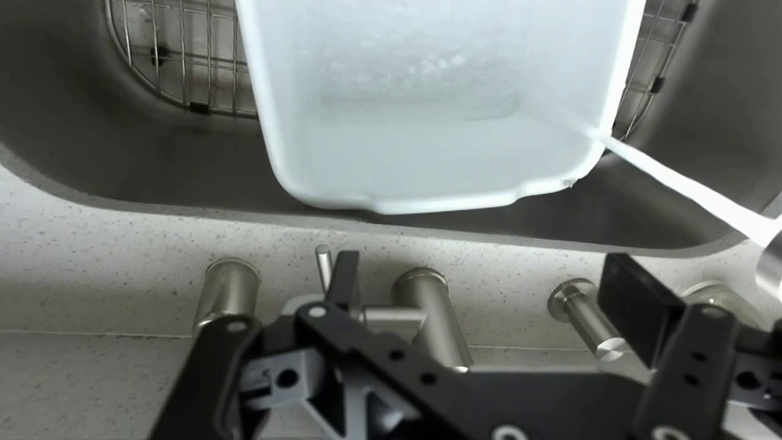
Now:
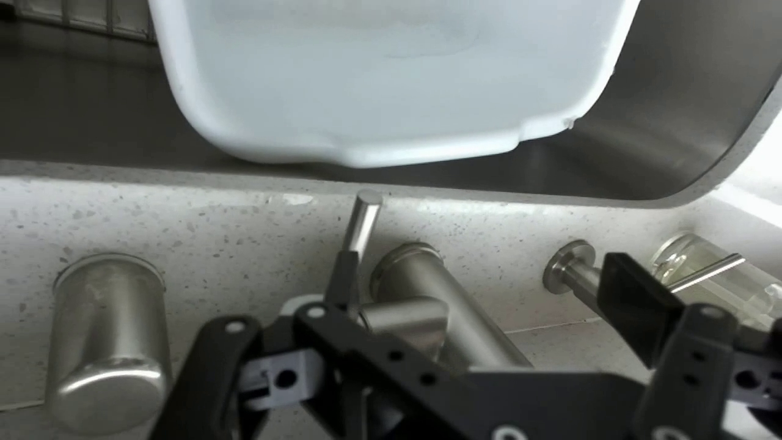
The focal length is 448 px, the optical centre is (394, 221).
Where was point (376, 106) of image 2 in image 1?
[409, 169]
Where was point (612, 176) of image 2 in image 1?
[637, 225]
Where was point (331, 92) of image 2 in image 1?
[381, 159]
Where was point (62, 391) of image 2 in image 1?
[200, 324]
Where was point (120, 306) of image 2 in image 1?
[232, 287]
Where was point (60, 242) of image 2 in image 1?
[210, 250]
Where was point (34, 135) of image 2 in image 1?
[205, 191]
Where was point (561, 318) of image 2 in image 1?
[576, 344]
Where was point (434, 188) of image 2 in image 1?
[439, 230]
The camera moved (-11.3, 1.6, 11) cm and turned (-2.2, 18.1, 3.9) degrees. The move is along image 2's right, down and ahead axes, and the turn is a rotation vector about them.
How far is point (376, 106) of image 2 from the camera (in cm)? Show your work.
Same point in image 1: (409, 169)
Lens distortion: small
With the camera's turn undone = (409, 169) rotated by (2.2, -18.1, -3.9) degrees = (259, 153)
Shift in x = 259 − 376 = -117 px
Pixels from centre = 259 − 394 = -135 px
Depth = (focal length × move right − pixels from centre × move ahead) / shift = (448 × (-11.3) − (-135) × 11) / (-117) = (-5062.4 − (-1485)) / (-117) = -3577.4 / (-117) = 30.6 cm
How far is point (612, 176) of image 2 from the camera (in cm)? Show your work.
Same point in image 1: (637, 225)
Lens distortion: small
With the camera's turn undone = (637, 225) rotated by (2.2, -18.1, -3.9) degrees = (475, 198)
Shift in x = 475 − 612 = -137 px
Pixels from centre = 475 − 394 = 81 px
Depth = (focal length × move right − pixels from centre × move ahead) / shift = (448 × (-11.3) − 81 × 11) / (-137) = (-5062.4 − 891) / (-137) = -5953.4 / (-137) = 43.5 cm
